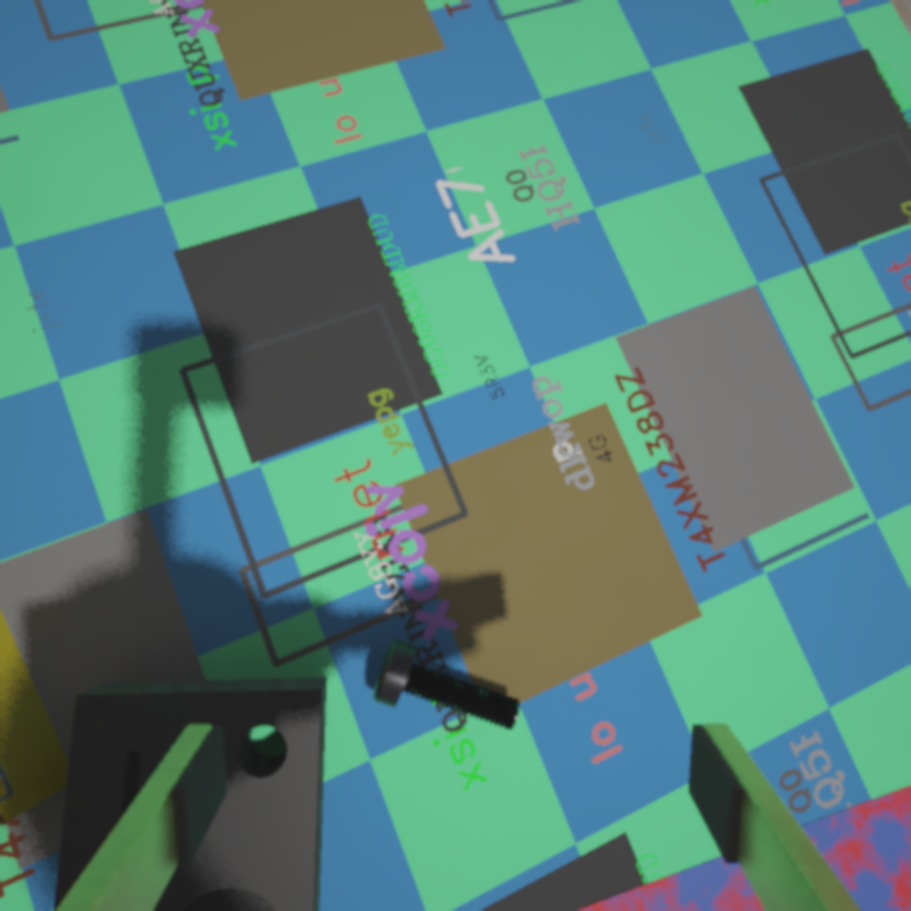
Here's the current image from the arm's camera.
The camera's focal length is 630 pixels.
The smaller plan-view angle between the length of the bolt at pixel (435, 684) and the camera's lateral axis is 19°.
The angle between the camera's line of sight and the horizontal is 77°.
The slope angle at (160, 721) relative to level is 0°.
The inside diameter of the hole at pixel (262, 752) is 1.6 centimeters.
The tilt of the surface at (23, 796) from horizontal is 53°.
